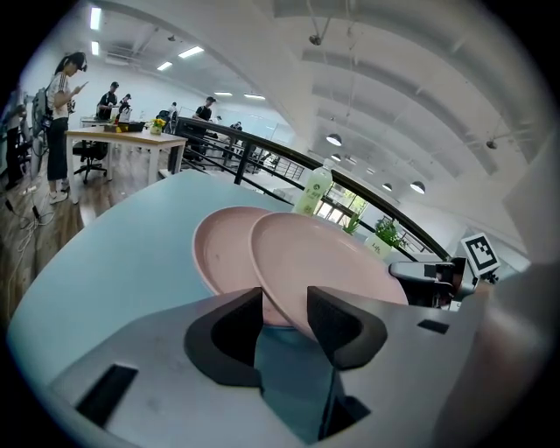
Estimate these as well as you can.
1. the depth at the point at (209, 205)?
I'd estimate 29.7 cm.
2. Depth order question: does the point at (332, 117) come after the point at (227, 231) going away from the camera?
Yep.
3. distance from camera to the point at (182, 220)?
21.5 cm, roughly.
4. Find how much deeper the point at (339, 170) is than the point at (277, 266) in this image.
About 579.7 cm.
